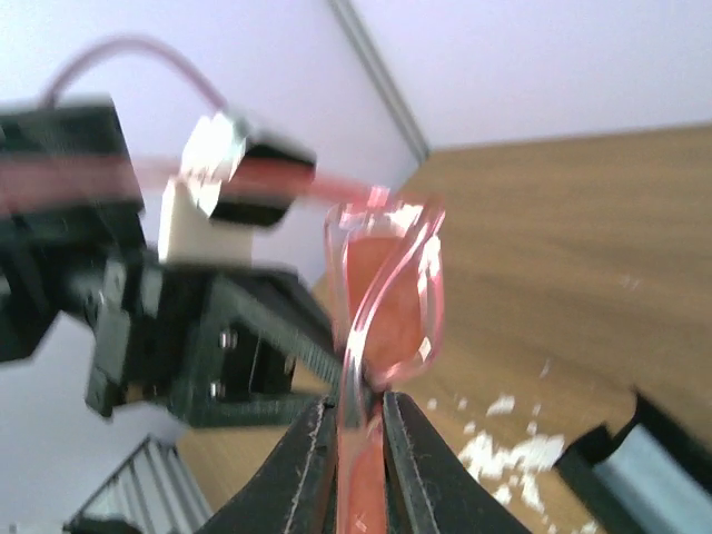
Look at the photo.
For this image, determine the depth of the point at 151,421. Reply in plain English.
Maybe 68.7 centimetres.
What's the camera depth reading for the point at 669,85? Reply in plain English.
Its depth is about 51.1 centimetres.
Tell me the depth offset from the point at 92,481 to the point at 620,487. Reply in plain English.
Approximately -34.3 centimetres.
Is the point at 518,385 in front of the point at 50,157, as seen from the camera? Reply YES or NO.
NO.
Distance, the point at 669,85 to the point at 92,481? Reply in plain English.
Best guess: 95.2 centimetres.
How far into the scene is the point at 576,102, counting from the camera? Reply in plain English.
Close to 60.3 centimetres.
